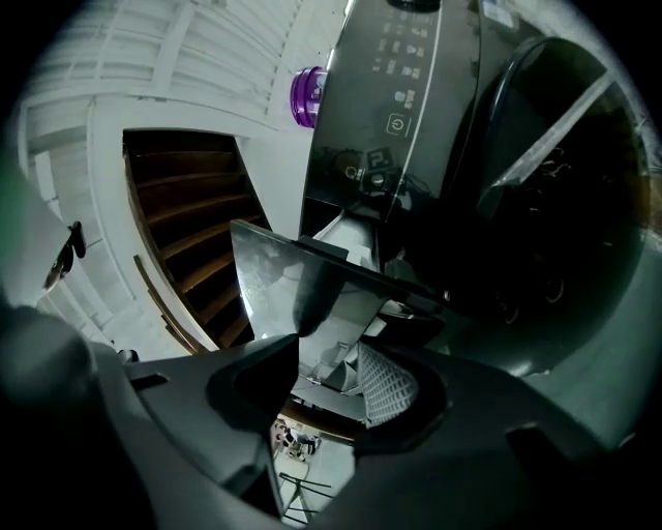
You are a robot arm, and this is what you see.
- Find the depth of the surface at x=289, y=199.
- 1.66 m
- Find the depth of the surface at x=212, y=315.
- 1.04 m
- Find the depth of the surface at x=204, y=154.
- 1.09 m
